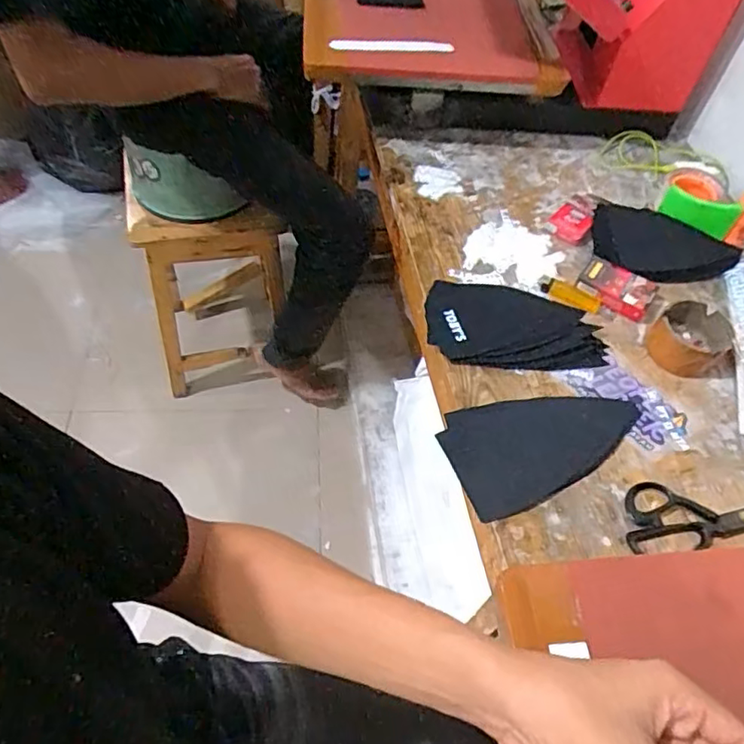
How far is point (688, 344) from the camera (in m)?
0.705
